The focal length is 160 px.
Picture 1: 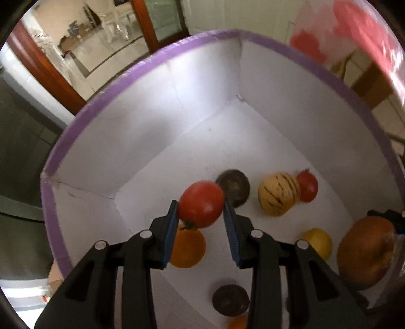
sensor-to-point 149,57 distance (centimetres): 10.4
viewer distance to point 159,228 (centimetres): 8.1
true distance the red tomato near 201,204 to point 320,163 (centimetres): 16.4
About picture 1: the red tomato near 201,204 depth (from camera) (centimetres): 9.9
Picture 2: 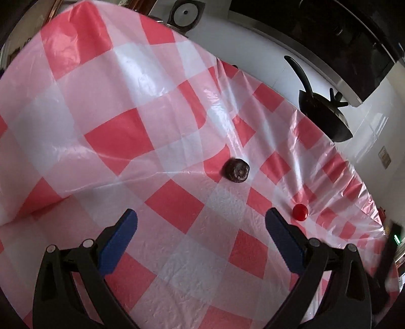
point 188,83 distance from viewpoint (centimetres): 17.9
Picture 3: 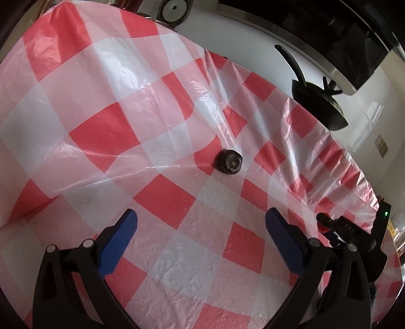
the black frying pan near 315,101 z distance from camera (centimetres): 39.2
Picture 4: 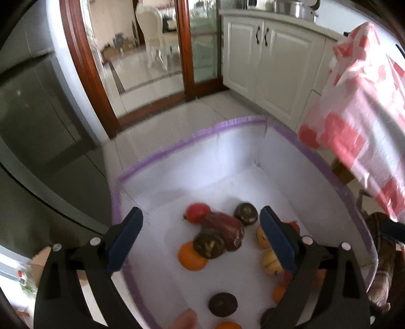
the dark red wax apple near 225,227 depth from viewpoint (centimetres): 19.0
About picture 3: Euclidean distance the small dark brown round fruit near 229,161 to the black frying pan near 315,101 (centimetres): 43.0
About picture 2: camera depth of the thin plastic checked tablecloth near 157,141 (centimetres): 15.8
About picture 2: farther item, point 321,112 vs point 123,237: point 321,112
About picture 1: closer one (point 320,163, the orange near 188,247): orange near 188,247
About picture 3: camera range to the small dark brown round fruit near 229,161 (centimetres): 25.3
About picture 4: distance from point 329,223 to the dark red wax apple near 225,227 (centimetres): 16.6
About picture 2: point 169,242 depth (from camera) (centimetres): 13.7
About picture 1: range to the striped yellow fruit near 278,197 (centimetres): 13.1
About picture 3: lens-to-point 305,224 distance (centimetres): 26.3
